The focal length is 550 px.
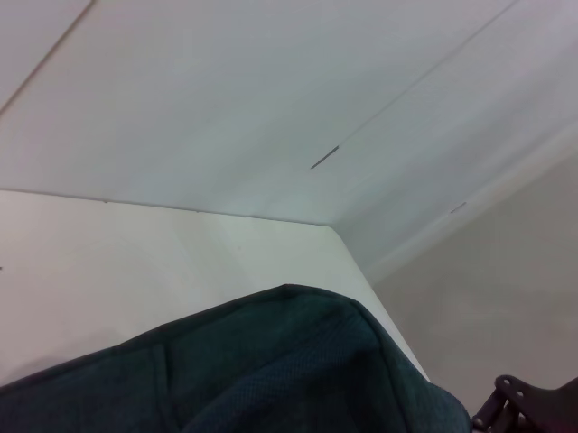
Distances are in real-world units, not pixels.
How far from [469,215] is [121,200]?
41.05 inches

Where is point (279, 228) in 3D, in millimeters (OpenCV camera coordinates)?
(-5, 13, 737)

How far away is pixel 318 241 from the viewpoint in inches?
32.13

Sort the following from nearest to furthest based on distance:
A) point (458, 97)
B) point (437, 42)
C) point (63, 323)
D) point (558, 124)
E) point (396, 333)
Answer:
point (63, 323) → point (437, 42) → point (458, 97) → point (396, 333) → point (558, 124)

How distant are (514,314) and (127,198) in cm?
117.5

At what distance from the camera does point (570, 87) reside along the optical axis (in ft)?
2.828

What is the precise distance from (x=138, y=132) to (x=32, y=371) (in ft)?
0.608

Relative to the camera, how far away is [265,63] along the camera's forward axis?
16.74 inches

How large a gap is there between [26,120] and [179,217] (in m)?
0.224

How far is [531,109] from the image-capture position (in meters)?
0.865

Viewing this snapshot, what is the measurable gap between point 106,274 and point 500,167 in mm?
883

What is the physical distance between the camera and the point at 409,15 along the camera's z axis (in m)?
0.465

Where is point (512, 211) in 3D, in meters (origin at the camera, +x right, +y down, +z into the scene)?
(0.574, -0.019, 1.391)

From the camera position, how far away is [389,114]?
0.622 m

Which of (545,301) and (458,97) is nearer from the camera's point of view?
(458,97)

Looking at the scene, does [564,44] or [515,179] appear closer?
[564,44]

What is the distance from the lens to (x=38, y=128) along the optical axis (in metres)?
0.368

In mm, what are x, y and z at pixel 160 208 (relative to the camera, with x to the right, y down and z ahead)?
(-122, -10, 546)

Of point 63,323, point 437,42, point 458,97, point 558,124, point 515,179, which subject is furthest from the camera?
point 515,179

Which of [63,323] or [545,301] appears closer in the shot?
[63,323]

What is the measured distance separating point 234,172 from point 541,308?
1.096 meters

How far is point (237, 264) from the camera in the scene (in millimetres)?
599

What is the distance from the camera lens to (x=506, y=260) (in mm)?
1398
